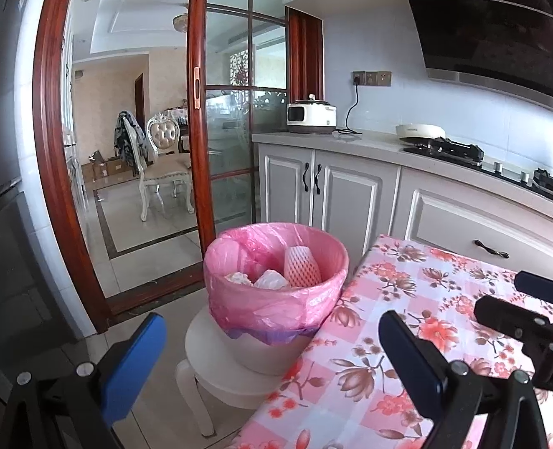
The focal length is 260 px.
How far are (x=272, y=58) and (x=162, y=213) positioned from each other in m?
1.864

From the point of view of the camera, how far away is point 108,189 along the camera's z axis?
3638mm

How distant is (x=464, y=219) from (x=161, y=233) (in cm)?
213.8

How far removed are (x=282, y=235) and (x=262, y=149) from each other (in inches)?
33.49

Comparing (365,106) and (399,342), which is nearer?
(399,342)

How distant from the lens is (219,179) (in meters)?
1.417

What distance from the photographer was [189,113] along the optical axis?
1.142m

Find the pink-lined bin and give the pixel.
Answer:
[275, 284]

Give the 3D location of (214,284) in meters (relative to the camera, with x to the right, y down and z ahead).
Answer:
(-0.087, 0.085, 0.350)

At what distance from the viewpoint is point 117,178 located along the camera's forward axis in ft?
13.354

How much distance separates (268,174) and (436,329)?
1.101 m

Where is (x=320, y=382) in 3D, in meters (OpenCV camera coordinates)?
(0.055, 0.192, 0.270)

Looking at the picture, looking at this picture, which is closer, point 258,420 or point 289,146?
point 258,420

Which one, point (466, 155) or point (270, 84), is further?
point (270, 84)

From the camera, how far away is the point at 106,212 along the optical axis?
8.690ft

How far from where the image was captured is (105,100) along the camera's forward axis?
3.942 meters

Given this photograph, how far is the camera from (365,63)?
1240 mm

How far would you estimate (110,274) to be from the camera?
148.4 cm
